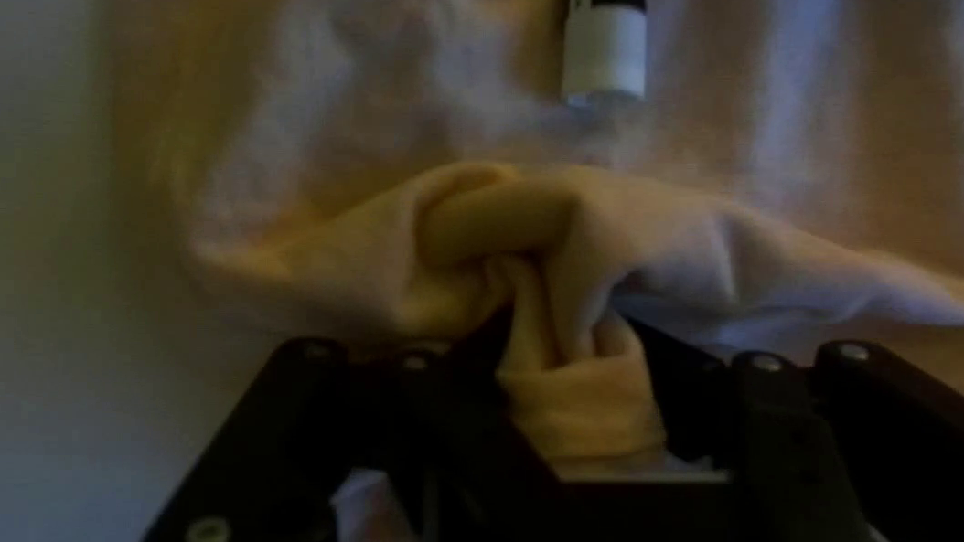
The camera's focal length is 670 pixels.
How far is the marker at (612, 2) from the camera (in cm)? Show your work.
Real size ~ 1.7 cm
Edges: (569, 1), (644, 4)
Size in pixels = sqrt((644 - 569)**2 + (4 - 1)**2) = 75 px
Depth = focal length * real size / size in pixels = 670 * 1.7 / 75 = 15.2 cm
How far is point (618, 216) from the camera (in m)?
0.132
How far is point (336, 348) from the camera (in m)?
0.128
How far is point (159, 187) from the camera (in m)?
0.152
